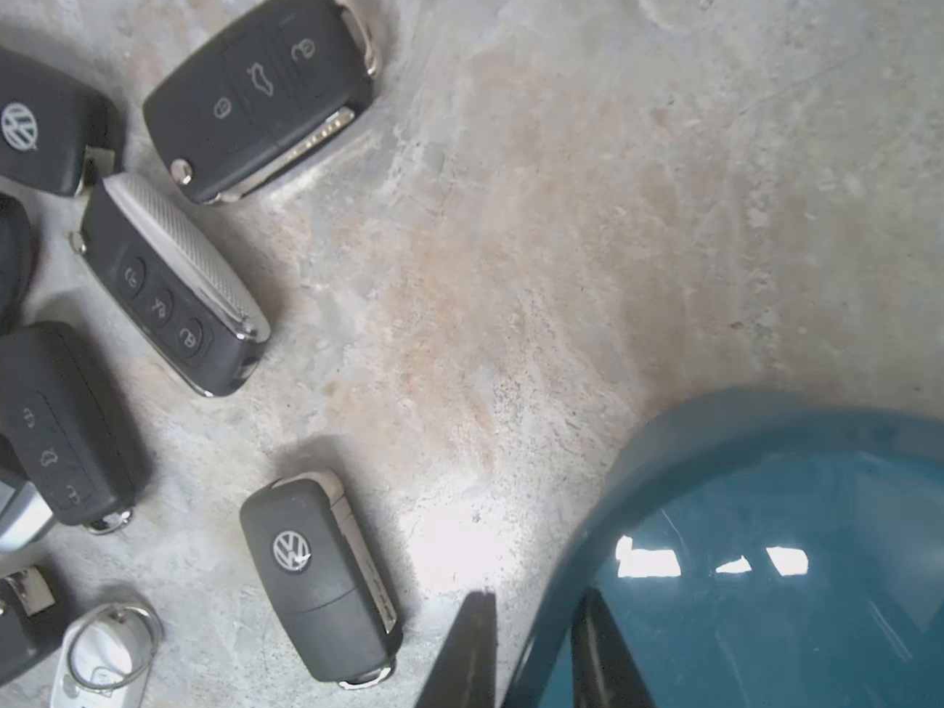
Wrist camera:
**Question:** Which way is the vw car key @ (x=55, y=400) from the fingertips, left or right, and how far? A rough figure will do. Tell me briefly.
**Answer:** Approximately 16 cm to the left.

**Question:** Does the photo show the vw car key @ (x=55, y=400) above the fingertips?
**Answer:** Yes.

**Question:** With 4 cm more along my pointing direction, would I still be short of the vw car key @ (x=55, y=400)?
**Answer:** Yes.

